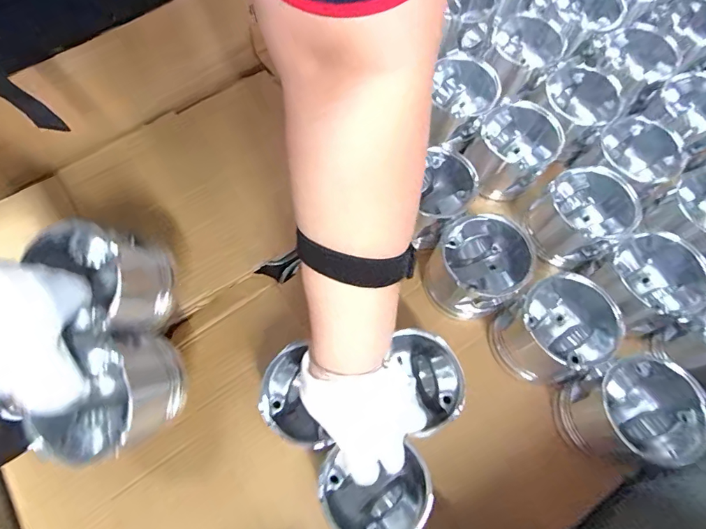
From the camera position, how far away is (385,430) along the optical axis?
1.216 ft

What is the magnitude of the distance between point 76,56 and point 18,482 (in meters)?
0.505

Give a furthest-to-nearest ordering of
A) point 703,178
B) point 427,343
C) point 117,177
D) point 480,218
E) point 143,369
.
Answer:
point 117,177
point 703,178
point 480,218
point 427,343
point 143,369

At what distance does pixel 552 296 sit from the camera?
0.453 metres

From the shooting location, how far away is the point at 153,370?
1.202 ft

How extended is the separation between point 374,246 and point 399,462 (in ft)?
0.735

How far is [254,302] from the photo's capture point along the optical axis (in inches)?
20.59

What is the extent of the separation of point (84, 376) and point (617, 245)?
537mm

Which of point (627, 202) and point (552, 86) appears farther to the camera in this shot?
point (552, 86)

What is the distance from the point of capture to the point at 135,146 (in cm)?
60.6

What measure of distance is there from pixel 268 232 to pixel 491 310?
0.942ft

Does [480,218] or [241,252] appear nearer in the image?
[480,218]

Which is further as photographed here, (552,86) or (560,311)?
(552,86)

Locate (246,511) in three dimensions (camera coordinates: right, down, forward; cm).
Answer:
(-11.3, 25.8, 44.5)

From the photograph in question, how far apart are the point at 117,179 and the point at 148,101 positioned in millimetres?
126

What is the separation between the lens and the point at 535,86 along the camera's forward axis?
61.6 centimetres

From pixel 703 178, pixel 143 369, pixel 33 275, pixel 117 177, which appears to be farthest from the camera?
pixel 117 177

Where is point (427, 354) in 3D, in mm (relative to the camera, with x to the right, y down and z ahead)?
(71, 89, 430)

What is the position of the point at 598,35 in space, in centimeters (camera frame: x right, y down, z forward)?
(33.3, -31.3, 61.9)

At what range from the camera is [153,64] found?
59.1 cm

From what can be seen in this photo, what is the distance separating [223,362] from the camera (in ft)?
1.622

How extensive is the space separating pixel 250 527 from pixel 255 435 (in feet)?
0.290

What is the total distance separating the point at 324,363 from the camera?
317 millimetres
